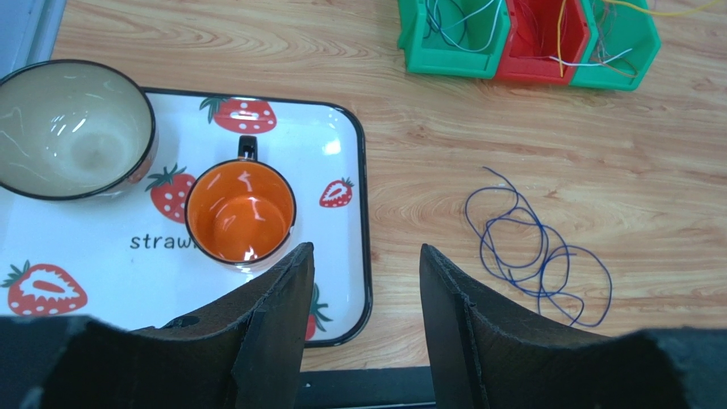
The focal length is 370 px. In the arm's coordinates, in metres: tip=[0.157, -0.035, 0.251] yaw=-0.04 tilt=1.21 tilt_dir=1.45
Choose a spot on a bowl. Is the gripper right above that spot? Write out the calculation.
Bowl: at (72, 128)
Where the gripper would land: (313, 300)
Error right in the picture ≈ -0.236 m
Error up in the picture ≈ 0.147 m
Picture right, in the arm's axes = (cos(yaw), sin(yaw)) = (cos(-0.04), sin(-0.04)) = (0.999, -0.040)
Picture up, in the arm's axes = (-sin(yaw), cos(yaw)) = (0.040, 0.999)
Move = error right * picture right + error up * picture up = -0.236 * (0.999, -0.040) + 0.147 * (0.040, 0.999) = (-0.230, 0.156) m
Target = tip + move = (0.157, -0.035) + (-0.230, 0.156) = (-0.073, 0.121) m
Distance to move = sqrt((-0.230)^2 + 0.156^2) = 0.278 m
Lined up (within 0.02 m)? 0.278 >= 0.02, so no
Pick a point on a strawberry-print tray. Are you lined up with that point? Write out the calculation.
Strawberry-print tray: at (341, 243)
Where the gripper would land: (313, 300)
Error right in the picture ≈ 0.027 m
Error up in the picture ≈ 0.061 m
Picture right, in the arm's axes = (cos(yaw), sin(yaw)) = (cos(-0.04), sin(-0.04)) = (0.999, -0.040)
Picture up, in the arm's axes = (-sin(yaw), cos(yaw)) = (0.040, 0.999)
Move = error right * picture right + error up * picture up = 0.027 * (0.999, -0.040) + 0.061 * (0.040, 0.999) = (0.029, 0.060) m
Target = tip + move = (0.157, -0.035) + (0.029, 0.060) = (0.186, 0.025) m
Distance to move = sqrt(0.029^2 + 0.060^2) = 0.067 m
Lined up (within 0.02 m)? 0.067 >= 0.02, so no
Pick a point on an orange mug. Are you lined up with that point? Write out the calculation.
Orange mug: at (241, 213)
Where the gripper would land: (313, 300)
Error right in the picture ≈ -0.078 m
Error up in the picture ≈ 0.083 m
Picture right, in the arm's axes = (cos(yaw), sin(yaw)) = (cos(-0.04), sin(-0.04)) = (0.999, -0.040)
Picture up, in the arm's axes = (-sin(yaw), cos(yaw)) = (0.040, 0.999)
Move = error right * picture right + error up * picture up = -0.078 * (0.999, -0.040) + 0.083 * (0.040, 0.999) = (-0.075, 0.086) m
Target = tip + move = (0.157, -0.035) + (-0.075, 0.086) = (0.082, 0.051) m
Distance to move = sqrt((-0.075)^2 + 0.086^2) = 0.114 m
Lined up (within 0.02 m)? 0.114 >= 0.02, so no
